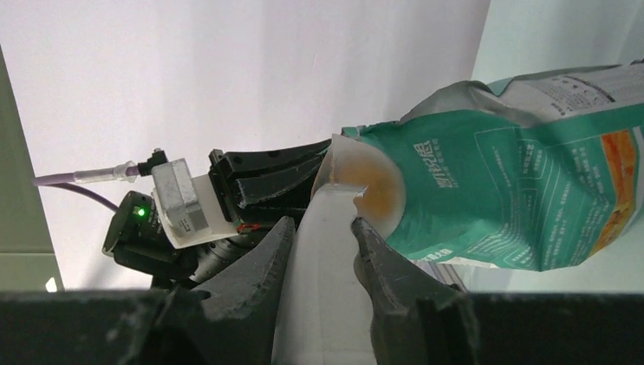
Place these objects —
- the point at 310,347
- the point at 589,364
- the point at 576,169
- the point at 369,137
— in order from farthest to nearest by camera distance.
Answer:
the point at 576,169 → the point at 369,137 → the point at 310,347 → the point at 589,364

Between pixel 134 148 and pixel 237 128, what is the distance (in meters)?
0.230

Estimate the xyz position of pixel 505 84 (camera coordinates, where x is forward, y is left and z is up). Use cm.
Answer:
(33.1, -16.6, 8.8)

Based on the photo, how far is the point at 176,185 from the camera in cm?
25.8

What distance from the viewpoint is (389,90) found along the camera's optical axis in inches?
32.21

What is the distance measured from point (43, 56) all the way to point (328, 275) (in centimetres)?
86.3

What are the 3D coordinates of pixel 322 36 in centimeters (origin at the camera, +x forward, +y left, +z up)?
(75.5, -0.2, 29.7)

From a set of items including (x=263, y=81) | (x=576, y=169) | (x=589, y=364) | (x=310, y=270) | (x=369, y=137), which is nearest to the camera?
(x=589, y=364)

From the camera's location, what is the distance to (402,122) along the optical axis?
266 millimetres

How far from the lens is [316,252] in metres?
0.112

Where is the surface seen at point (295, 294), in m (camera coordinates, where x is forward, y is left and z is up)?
(0.098, 0.007, -0.029)

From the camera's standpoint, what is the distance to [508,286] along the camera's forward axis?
639mm

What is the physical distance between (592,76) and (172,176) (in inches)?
14.50

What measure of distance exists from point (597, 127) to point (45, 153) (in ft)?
3.154

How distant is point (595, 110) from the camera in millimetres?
292

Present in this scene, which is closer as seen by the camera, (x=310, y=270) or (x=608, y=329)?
(x=608, y=329)

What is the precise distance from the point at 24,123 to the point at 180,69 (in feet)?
1.141

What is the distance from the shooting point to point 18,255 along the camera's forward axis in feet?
3.576

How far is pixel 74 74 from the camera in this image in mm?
738

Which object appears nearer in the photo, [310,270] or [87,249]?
[310,270]

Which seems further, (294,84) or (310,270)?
(294,84)

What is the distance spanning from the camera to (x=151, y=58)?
73.9 cm

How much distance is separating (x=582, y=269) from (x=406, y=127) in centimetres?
39.6
